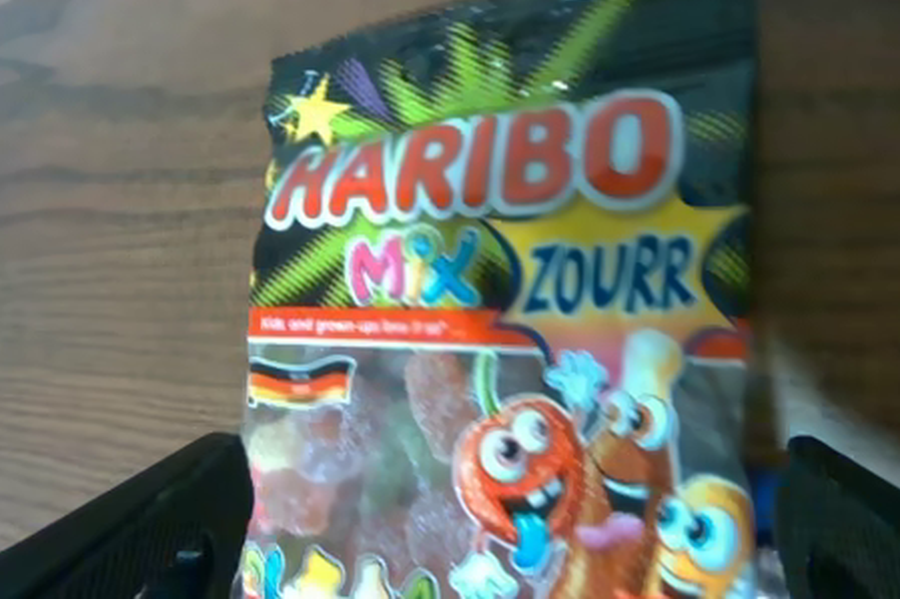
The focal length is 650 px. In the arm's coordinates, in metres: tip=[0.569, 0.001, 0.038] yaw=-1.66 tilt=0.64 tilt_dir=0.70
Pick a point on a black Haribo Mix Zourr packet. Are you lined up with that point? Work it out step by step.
Black Haribo Mix Zourr packet: pixel (502, 279)
Spot straight below the gripper: (558, 428)
Error right in the image ≈ -0.013 m
Error up in the image ≈ 0.026 m
Image right, in the arm's axes = (cos(yaw), sin(yaw)) = (cos(-1.66), sin(-1.66)) = (-0.089, -0.996)
Image up, in the arm's axes = (-sin(yaw), cos(yaw)) = (0.996, -0.089)
Move = error right × image right + error up × image up = -0.013 × (-0.089, -0.996) + 0.026 × (0.996, -0.089) = (0.027, 0.011) m
Goal = tip + move = (0.569, 0.001) + (0.027, 0.011) = (0.596, 0.012) m
Length of the move = √(0.027² + 0.011²) = 0.029 m
Lined up (within 0.02 m)? 0.029 ≥ 0.02, so no
